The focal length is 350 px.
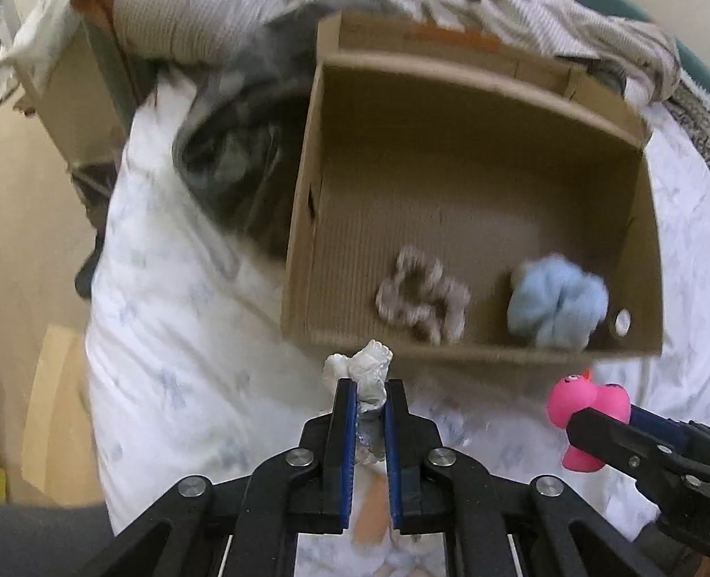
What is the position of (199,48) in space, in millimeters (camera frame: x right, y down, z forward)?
(-203, -307, 341)

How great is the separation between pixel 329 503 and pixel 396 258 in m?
0.237

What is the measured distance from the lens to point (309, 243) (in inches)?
10.18

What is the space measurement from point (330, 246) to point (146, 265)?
16.9 cm

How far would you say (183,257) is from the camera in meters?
0.281

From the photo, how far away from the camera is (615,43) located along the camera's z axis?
0.520 m

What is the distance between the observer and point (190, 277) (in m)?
0.274

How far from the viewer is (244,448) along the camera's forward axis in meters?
0.225

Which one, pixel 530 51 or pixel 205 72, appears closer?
pixel 530 51

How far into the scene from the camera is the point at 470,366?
10.38 inches

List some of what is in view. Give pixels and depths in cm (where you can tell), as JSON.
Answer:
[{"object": "white scrunchie", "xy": [364, 372], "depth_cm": 12.7}, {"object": "cardboard box", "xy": [310, 228]}, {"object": "duck", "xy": [582, 402], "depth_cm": 13.3}]

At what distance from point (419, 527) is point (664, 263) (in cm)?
49.9

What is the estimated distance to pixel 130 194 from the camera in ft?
1.039

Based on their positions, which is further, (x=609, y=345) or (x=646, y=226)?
(x=609, y=345)

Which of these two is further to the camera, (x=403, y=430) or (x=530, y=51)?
(x=530, y=51)

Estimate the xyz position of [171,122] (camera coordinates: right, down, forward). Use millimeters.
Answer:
(-230, -206, 360)

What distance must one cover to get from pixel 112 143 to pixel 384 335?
34.41 inches

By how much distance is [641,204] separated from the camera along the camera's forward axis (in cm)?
22.3
